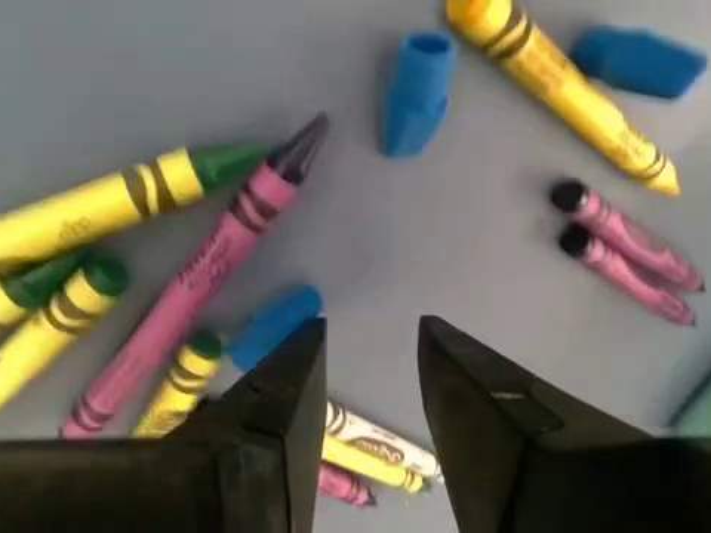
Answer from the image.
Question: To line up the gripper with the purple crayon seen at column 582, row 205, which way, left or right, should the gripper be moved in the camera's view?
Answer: Right

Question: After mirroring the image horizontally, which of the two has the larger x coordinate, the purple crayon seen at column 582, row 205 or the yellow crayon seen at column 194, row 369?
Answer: The yellow crayon

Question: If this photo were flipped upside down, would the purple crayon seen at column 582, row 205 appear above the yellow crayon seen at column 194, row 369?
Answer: No

